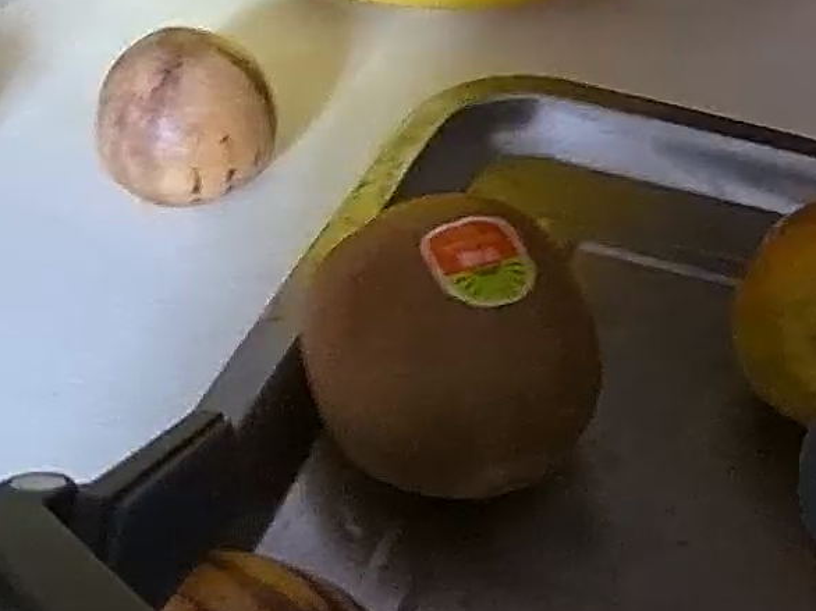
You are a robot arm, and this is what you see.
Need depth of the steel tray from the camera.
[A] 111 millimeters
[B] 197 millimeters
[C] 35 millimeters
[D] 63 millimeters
B
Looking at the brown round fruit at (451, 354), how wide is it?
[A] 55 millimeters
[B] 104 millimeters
A
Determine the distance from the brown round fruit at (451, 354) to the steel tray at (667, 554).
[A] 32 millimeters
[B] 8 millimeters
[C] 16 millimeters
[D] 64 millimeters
D
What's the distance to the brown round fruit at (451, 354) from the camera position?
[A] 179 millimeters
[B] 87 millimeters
A
